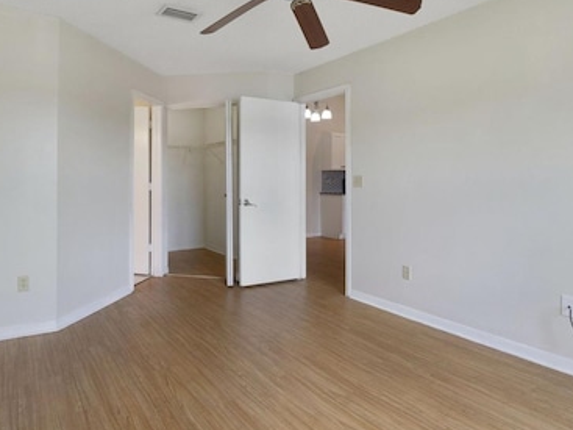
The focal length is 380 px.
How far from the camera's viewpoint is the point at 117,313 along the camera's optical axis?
319 centimetres

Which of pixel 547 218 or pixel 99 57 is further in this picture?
pixel 99 57

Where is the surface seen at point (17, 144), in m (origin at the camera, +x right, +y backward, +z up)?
(-1.93, -2.50, 0.51)

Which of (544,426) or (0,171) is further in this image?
(0,171)

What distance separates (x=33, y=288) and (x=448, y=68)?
3.52 m

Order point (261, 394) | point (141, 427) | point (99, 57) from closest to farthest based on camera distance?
point (141, 427), point (261, 394), point (99, 57)

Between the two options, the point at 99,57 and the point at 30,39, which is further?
the point at 99,57

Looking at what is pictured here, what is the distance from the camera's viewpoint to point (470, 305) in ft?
9.67

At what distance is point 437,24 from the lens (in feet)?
9.69

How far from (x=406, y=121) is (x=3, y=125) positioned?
3.10m

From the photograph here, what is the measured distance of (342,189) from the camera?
7375 mm

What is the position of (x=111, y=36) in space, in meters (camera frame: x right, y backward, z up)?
(-1.49, -2.96, 1.51)

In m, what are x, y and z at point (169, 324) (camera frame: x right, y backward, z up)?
(-0.95, -3.00, -0.85)

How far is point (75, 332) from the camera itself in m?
2.78

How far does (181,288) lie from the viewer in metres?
4.00

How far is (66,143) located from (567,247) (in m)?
3.45

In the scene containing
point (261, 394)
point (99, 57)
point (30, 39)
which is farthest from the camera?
point (99, 57)

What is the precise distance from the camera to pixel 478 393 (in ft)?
7.35

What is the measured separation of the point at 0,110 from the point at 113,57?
3.80 feet

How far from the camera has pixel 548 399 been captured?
2.21 meters

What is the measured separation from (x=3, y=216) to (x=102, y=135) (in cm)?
104

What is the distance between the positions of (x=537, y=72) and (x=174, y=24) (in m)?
2.55

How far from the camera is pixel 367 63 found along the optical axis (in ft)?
11.5
